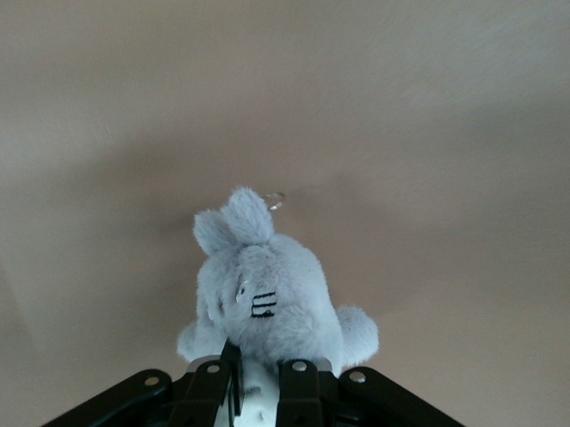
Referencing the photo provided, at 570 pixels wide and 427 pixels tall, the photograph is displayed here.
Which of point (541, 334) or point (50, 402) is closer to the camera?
point (541, 334)

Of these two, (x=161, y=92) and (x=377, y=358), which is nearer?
(x=161, y=92)

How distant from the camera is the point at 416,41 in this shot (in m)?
0.226

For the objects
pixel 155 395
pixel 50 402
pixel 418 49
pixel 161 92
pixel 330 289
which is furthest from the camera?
pixel 50 402

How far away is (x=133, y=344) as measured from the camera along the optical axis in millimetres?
299

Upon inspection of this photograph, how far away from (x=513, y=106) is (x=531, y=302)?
0.147 m

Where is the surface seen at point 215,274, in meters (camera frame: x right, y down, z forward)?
(-0.031, 0.026, 0.150)

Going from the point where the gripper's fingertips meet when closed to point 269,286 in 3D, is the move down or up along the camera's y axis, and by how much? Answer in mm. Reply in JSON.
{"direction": "up", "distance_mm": 31}

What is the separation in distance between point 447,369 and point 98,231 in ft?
1.002

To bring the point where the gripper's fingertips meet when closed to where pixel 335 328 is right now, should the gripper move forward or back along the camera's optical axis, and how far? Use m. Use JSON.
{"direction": "back", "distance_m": 0.024}

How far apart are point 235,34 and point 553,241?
271 mm

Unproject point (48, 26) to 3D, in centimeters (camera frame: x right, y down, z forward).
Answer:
(-17.1, -13.5, 24.5)

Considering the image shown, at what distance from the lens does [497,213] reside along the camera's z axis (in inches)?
9.73

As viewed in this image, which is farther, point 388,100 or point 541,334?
point 541,334

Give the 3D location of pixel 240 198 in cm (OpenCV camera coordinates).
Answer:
(-2.2, -0.8, 16.1)

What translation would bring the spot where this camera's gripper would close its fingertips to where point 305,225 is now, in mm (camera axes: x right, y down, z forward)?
(24, -52, 98)

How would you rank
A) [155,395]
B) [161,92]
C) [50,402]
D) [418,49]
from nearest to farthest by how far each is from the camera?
1. [155,395]
2. [418,49]
3. [161,92]
4. [50,402]

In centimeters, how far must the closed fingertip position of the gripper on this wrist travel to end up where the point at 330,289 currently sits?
11.7

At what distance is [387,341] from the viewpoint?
0.277 m

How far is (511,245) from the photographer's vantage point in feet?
0.825

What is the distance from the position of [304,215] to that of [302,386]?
0.163 m

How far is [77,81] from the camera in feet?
0.827

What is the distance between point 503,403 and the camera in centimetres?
28.1

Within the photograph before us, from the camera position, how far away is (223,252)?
0.158 meters

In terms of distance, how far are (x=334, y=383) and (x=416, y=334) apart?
0.614 ft

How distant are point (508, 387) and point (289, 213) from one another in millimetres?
228

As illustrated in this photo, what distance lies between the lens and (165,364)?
0.987 ft
